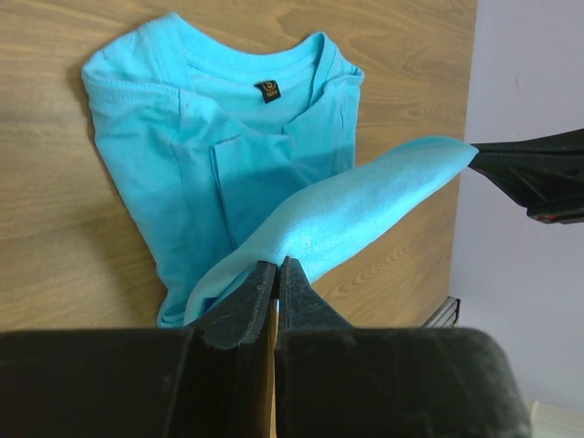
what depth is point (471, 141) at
approx. 74.1 centimetres

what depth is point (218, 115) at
approx. 24.6 centimetres

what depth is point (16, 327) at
approx. 18.7 centimetres

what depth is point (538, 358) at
approx. 75.9 centimetres

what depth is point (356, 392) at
approx. 3.1 centimetres

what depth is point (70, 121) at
approx. 19.1 centimetres

